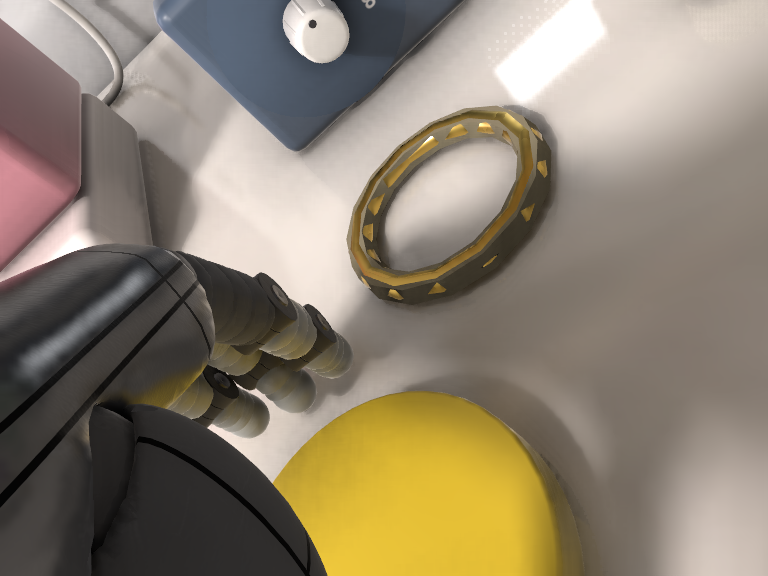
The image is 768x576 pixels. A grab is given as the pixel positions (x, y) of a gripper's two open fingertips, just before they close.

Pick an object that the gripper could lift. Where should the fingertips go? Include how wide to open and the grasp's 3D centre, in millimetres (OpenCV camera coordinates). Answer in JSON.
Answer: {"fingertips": [[337, 304], [563, 98]], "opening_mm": 90, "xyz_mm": [19, -25, 212]}

